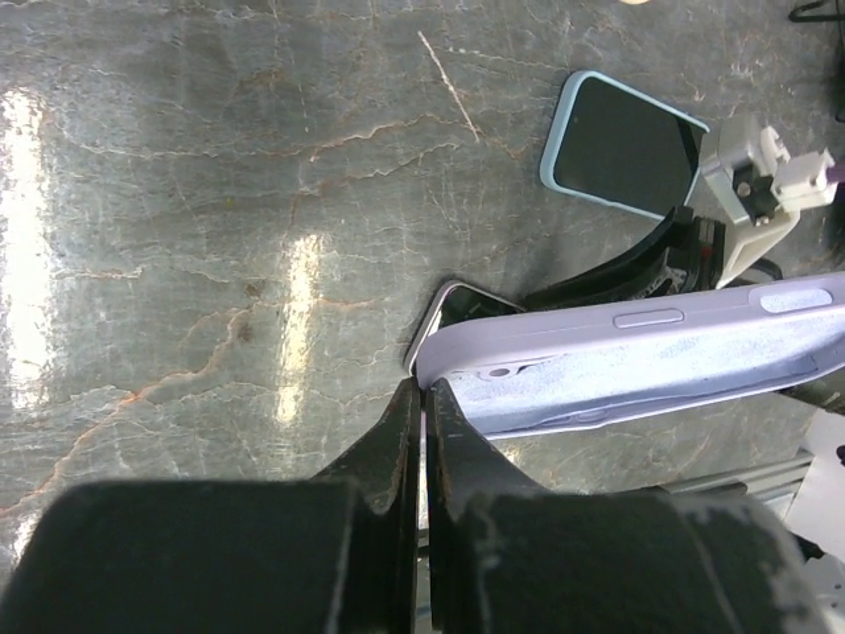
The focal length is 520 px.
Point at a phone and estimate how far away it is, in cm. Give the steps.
Pixel: (621, 151)
Edge pixels: (609, 203), (641, 93)
Apparent size = sqrt((641 - 609)**2 + (203 - 93)**2) = 115 px
Actual size ~ 7.5 cm
Depth = focal length * actual size / apparent size = 520 * 7.5 / 115 = 33.9 cm
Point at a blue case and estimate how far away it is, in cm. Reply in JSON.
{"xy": [573, 85], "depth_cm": 31.8}
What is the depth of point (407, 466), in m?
0.085
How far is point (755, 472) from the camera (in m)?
0.713
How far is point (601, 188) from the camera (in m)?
0.359
